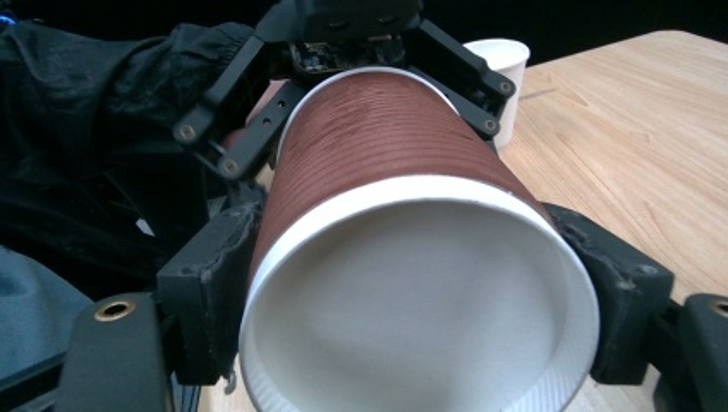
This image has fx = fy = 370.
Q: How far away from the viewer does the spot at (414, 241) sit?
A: Roughly 2.4 inches
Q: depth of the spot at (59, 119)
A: Roughly 11.8 inches
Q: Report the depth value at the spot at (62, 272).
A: Roughly 11.7 inches
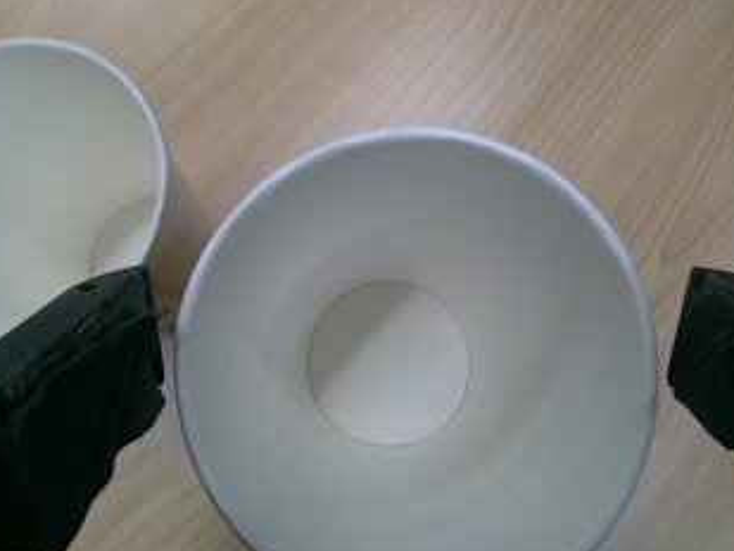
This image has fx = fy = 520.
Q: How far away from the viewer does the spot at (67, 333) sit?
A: Roughly 2.6 inches
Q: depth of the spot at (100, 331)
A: Roughly 2.8 inches
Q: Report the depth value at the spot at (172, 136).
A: Roughly 8.5 inches
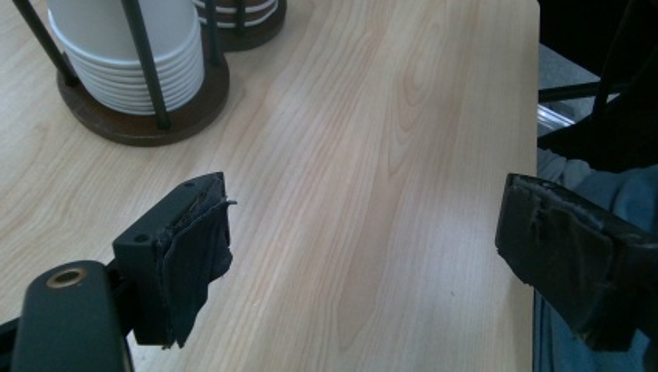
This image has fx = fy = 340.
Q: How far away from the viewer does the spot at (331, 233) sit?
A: Roughly 8.9 inches
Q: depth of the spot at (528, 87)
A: Roughly 13.7 inches
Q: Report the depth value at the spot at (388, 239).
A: Roughly 9.2 inches
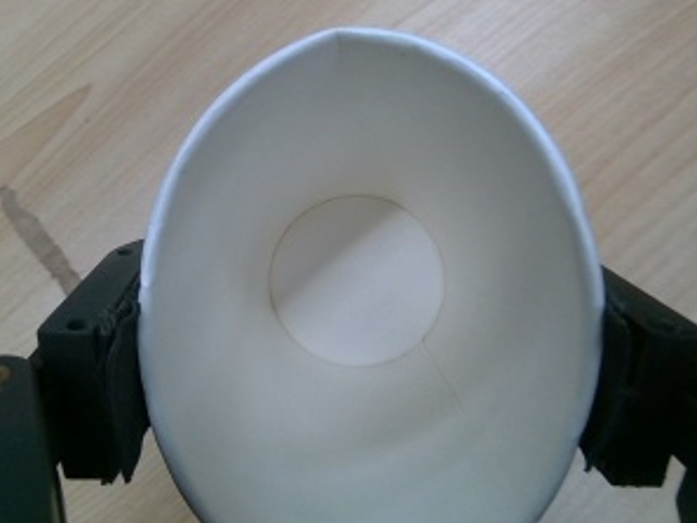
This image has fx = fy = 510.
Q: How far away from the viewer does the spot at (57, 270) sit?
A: Roughly 7.0 inches
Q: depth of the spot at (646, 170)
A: Roughly 7.5 inches
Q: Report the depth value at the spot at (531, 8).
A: Roughly 7.7 inches
